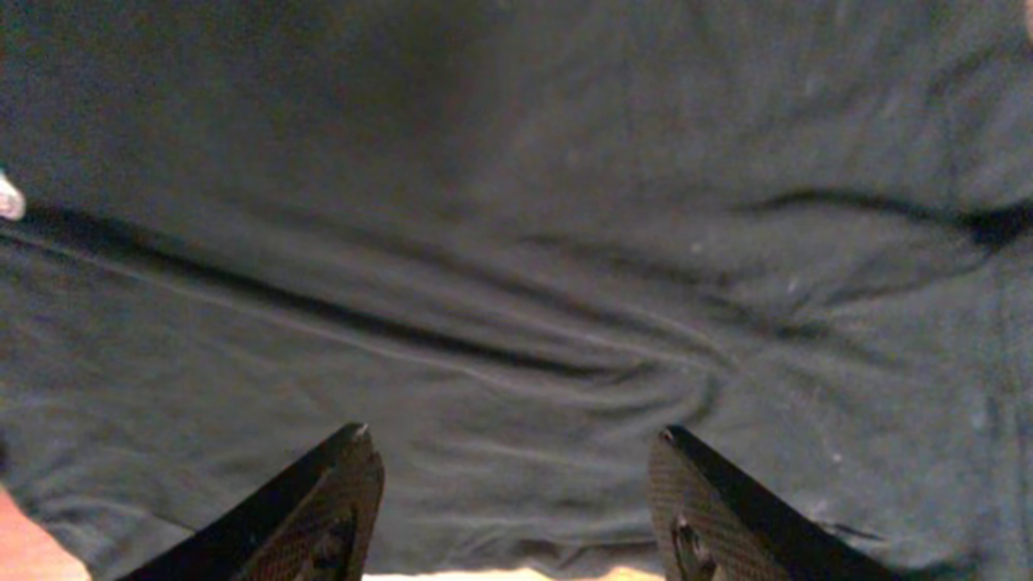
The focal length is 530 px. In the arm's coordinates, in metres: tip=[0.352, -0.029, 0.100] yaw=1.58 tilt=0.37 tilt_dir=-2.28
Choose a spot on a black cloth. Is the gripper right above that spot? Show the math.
Black cloth: pixel (514, 228)
Spot straight below the gripper: (596, 325)
Offset right in the picture ≈ -0.034 m
Offset up in the picture ≈ 0.036 m
Picture right, in the arm's axes = (cos(yaw), sin(yaw)) = (cos(1.58), sin(1.58)) = (-0.009, 1.000)
Picture up, in the arm's axes = (-sin(yaw), cos(yaw)) = (-1.000, -0.009)
Move = offset right × picture right + offset up × picture up = -0.034 × (-0.009, 1.000) + 0.036 × (-1.000, -0.009) = (-0.036, -0.034) m
Target = tip + move = (0.352, -0.029) + (-0.036, -0.034) = (0.316, -0.063) m
Length of the move = √((-0.036)² + (-0.034)²) = 0.050 m
Lined up (within 0.02 m)? 0.050 ≥ 0.02, so no
